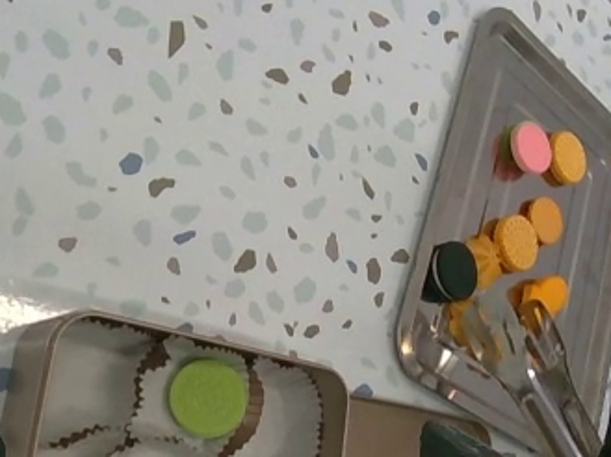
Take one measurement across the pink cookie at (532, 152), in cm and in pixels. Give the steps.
Physical size ≈ 4.6 cm
Edges: (522, 122), (539, 174)
Apparent size = sqrt((539 - 522)^2 + (174 - 122)^2) = 55 px
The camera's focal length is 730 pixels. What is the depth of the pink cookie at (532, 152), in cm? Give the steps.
Distance = focal length * physical size / apparent size = 730 * 4.6 / 55 = 61.1 cm
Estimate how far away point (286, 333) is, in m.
0.478
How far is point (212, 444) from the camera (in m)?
0.414
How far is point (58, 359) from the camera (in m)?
0.374
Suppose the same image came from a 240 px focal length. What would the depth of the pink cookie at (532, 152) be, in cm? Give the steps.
Distance = focal length * physical size / apparent size = 240 * 4.6 / 55 = 20.1 cm
